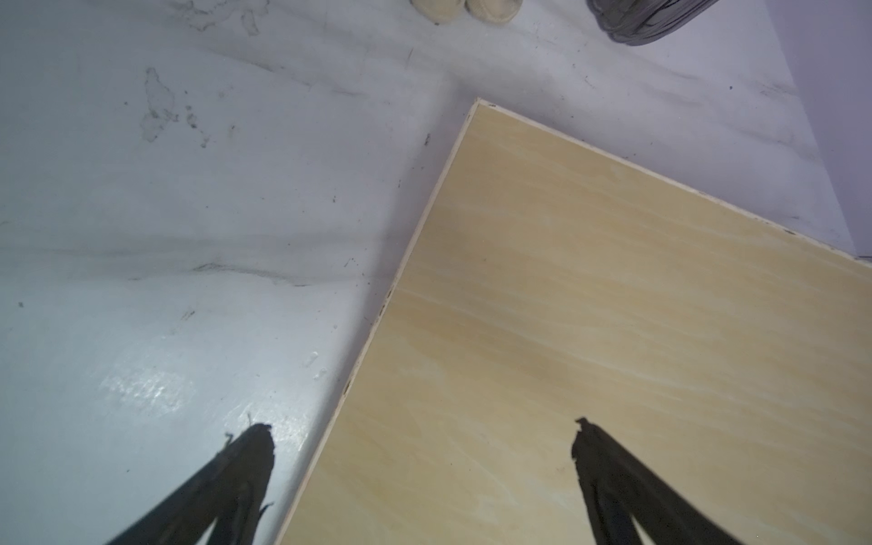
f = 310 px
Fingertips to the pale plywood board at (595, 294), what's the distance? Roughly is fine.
129 mm
